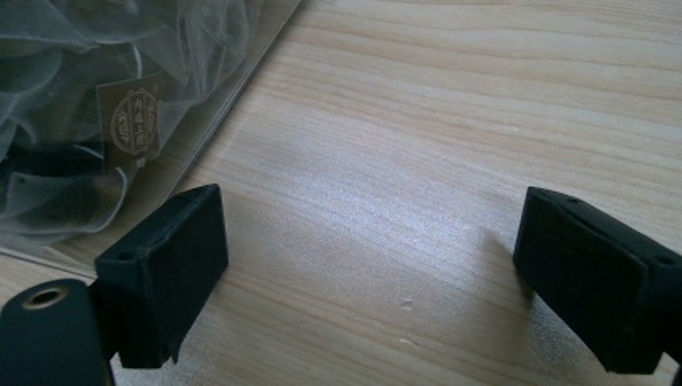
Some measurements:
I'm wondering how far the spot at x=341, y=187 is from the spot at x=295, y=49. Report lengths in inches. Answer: Around 2.5 in.
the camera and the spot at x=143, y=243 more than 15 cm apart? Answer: No.
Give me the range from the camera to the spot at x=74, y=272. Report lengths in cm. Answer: Around 9.9 cm.
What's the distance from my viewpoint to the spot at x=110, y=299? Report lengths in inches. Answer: Around 2.4 in.
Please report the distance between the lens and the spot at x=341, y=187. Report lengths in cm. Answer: Around 11.1 cm.
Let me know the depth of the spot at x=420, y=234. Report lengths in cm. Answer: Around 10.5 cm.
